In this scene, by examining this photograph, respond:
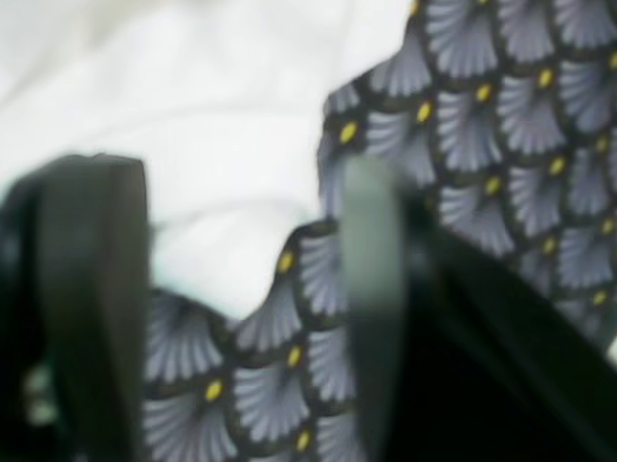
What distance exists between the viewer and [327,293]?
22.1 cm

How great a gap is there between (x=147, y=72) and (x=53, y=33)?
0.02m

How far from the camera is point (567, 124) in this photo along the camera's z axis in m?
0.26

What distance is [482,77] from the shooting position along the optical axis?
236 mm

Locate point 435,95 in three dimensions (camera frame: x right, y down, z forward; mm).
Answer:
(36, -39, 227)

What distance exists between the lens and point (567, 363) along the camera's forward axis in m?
0.07

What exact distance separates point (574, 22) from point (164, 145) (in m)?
0.15

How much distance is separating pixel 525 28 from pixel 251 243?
0.400 feet

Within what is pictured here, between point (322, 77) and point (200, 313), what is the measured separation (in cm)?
6.7

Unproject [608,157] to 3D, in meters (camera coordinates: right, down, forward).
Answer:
(0.103, -0.025, 0.274)

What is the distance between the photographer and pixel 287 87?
175 millimetres

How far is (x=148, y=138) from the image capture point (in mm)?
160

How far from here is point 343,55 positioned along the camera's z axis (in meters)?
0.19

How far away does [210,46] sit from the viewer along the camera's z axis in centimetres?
16.5

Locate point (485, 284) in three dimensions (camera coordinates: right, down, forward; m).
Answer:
(0.019, 0.006, 0.086)

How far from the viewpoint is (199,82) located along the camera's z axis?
0.540ft
